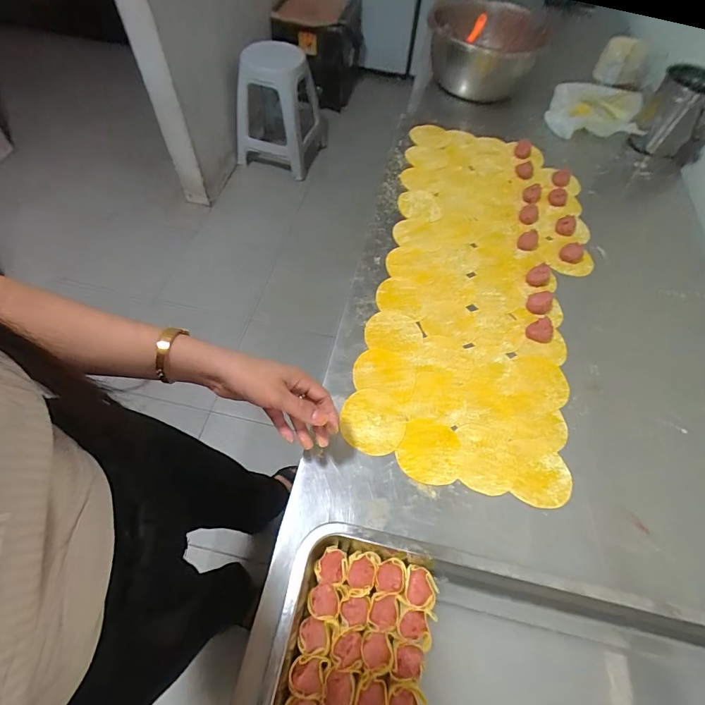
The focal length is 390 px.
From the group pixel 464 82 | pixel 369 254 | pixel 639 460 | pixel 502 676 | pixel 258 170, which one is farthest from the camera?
pixel 258 170

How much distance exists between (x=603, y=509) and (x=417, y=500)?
222mm

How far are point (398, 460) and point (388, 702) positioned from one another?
0.22m

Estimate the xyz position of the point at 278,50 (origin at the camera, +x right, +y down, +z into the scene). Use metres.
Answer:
(-0.255, -1.047, 1.365)

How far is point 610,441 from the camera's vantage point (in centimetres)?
50.5

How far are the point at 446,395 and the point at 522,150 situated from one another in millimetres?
565

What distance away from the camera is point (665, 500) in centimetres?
47.2

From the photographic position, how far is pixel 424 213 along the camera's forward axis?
2.309ft

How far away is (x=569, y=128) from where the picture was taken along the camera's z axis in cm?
80.9

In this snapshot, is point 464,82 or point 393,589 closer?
point 393,589

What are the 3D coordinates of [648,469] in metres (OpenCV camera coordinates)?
(0.367, 0.145, 0.489)

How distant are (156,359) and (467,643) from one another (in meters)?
0.42

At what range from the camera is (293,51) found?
4.628ft

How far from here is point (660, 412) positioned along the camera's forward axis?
519mm

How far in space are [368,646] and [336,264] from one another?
1.33m

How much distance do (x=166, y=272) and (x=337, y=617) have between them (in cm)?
203.7

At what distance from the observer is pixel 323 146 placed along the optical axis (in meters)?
1.69

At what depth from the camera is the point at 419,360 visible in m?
0.55

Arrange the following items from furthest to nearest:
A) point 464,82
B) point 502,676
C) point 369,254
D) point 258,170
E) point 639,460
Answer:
point 258,170, point 464,82, point 369,254, point 639,460, point 502,676

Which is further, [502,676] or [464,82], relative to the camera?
[464,82]

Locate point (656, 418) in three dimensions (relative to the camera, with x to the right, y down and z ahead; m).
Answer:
(0.397, 0.086, 0.516)

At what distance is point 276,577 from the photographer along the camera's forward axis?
41.3 cm

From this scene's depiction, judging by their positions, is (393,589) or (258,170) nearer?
(393,589)
